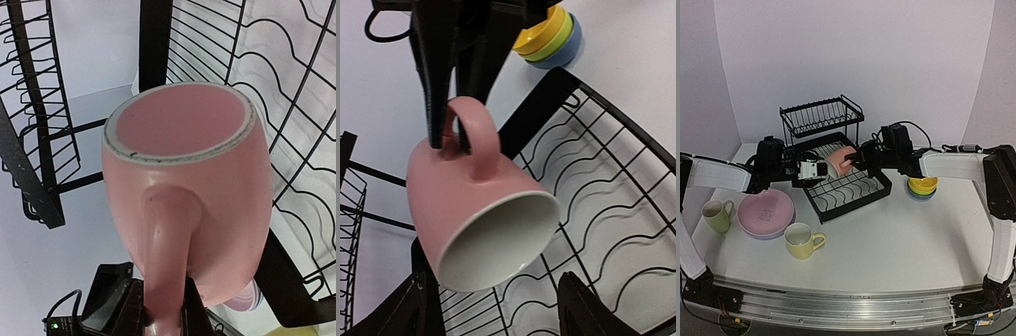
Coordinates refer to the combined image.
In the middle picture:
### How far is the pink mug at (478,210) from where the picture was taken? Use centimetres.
Looks like 9.9 centimetres.

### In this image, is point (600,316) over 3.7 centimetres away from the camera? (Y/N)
Y

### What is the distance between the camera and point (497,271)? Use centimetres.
It's 14.1 centimetres away.

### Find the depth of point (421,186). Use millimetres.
Around 131 millimetres.

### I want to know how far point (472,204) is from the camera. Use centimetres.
Looks like 10.3 centimetres.

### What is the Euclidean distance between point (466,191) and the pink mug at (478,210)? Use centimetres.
My estimate is 1.4 centimetres.

